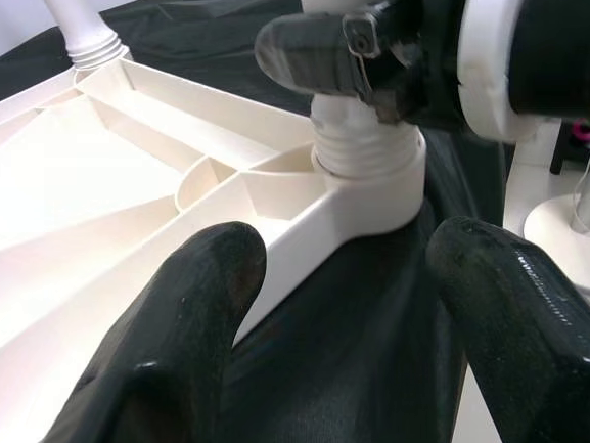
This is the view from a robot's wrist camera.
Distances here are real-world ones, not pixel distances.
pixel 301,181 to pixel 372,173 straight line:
1.4 in
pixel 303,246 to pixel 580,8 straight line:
4.8 in
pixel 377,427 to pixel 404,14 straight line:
5.0 in
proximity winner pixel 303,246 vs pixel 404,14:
Pixel 404,14
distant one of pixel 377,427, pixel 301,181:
Pixel 301,181
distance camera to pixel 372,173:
6.9 in
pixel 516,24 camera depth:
3.3 in
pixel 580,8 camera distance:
3.1 in
